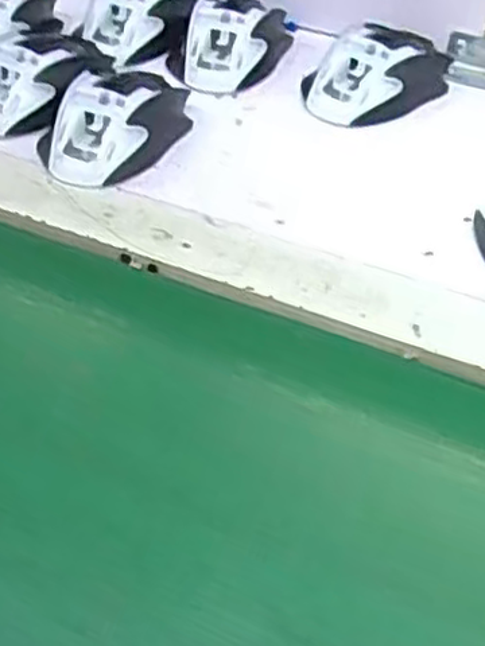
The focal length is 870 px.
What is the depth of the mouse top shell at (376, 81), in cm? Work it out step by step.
Endpoints: (300, 85), (449, 84)
Actual size: about 10.2 cm
Apparent size = sqrt((449 - 300)^2 + (85 - 84)^2) = 149 px
Distance from the camera = focal length * actual size / apparent size = 870 * 10.2 / 149 = 59.6 cm
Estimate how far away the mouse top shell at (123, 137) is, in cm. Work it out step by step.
Endpoints: (47, 130), (191, 129)
Actual size: about 9.0 cm
Apparent size = sqrt((191 - 47)^2 + (130 - 129)^2) = 144 px
Distance from the camera = focal length * actual size / apparent size = 870 * 9.0 / 144 = 54.4 cm
